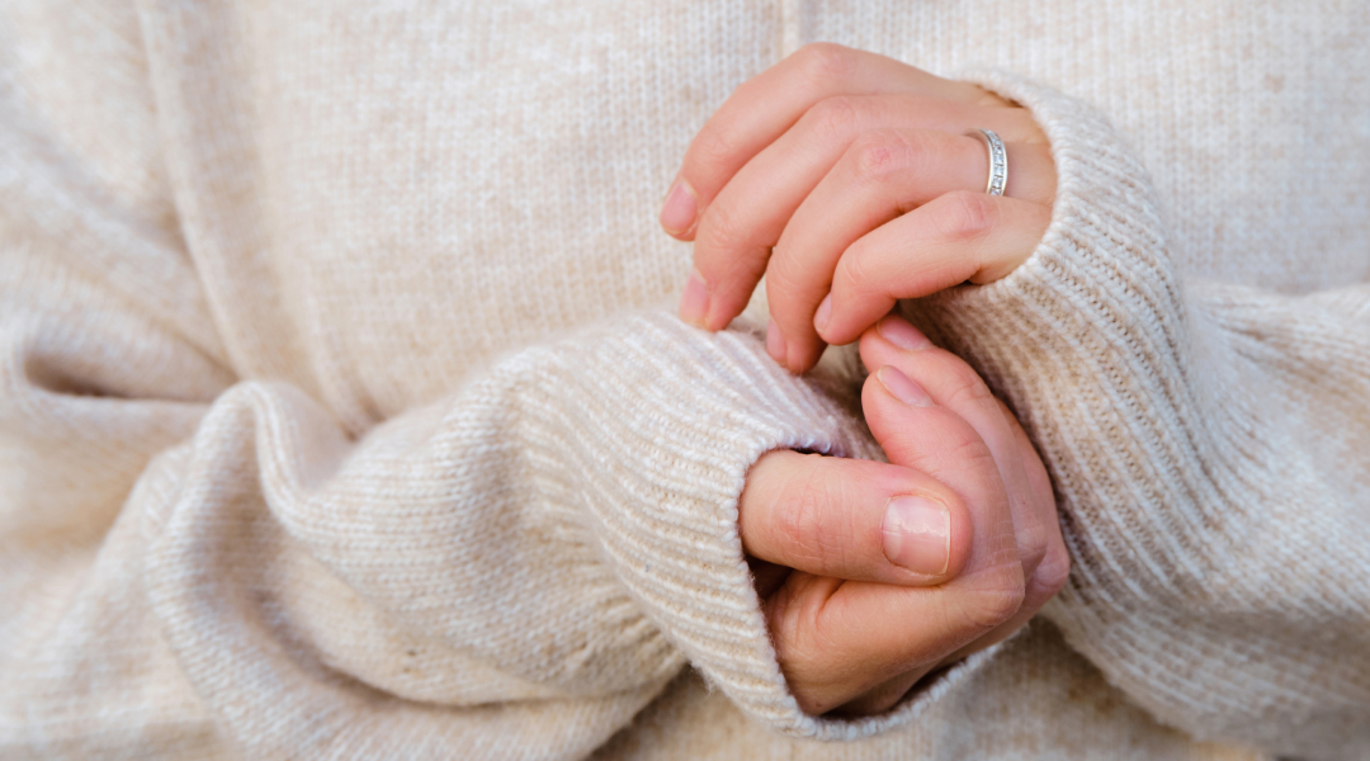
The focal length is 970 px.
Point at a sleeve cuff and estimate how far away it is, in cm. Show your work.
Pixel: (694, 500)
Edges: (648, 315), (797, 733)
Size in pixels = sqrt((797 - 648)^2 + (733 - 315)^2) = 444 px
Physical size ≈ 8.7 cm
Distance from the camera = focal length * physical size / size in pixels = 970 * 8.7 / 444 = 19.0 cm
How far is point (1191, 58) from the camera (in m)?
0.259
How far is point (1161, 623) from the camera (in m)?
0.238
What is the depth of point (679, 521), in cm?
18.2
